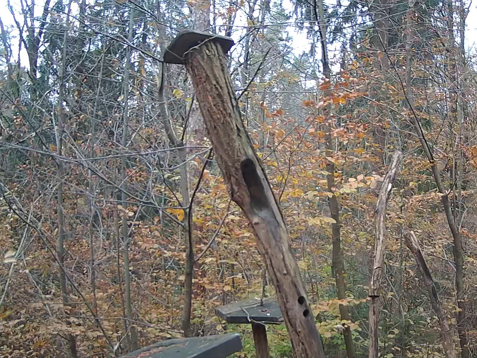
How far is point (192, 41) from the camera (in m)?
2.50
